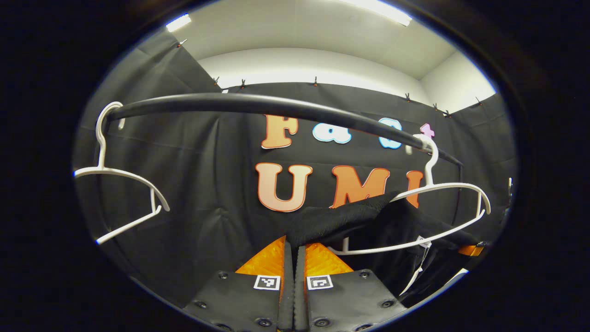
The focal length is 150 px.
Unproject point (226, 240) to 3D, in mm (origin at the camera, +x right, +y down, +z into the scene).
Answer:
(-465, 573, 817)

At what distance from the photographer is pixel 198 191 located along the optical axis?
2.343 ft

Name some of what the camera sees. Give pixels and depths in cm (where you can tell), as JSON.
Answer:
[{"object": "white hanger", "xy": [442, 203]}, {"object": "rail", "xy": [258, 105]}, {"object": "black sweater", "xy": [336, 221], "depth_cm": 11.6}]

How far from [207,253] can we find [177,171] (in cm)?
58.0

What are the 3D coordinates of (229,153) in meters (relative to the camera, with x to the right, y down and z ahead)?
(-0.446, -0.108, 0.954)

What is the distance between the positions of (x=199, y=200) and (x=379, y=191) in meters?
1.089

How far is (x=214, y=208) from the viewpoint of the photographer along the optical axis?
2.712ft

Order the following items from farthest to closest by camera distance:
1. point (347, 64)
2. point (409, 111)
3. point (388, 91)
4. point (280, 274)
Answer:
point (347, 64) > point (388, 91) > point (409, 111) > point (280, 274)

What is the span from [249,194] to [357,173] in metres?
0.707

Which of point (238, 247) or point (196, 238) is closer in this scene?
point (196, 238)

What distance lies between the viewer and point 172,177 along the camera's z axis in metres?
0.525

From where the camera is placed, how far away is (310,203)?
0.843 metres

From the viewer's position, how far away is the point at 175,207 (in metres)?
0.519

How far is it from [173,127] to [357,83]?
1.540 meters

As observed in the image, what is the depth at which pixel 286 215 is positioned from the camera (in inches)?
33.97

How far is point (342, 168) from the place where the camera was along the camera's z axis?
842mm

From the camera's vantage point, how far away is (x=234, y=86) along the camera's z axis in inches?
43.73

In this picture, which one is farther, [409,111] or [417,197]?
[409,111]
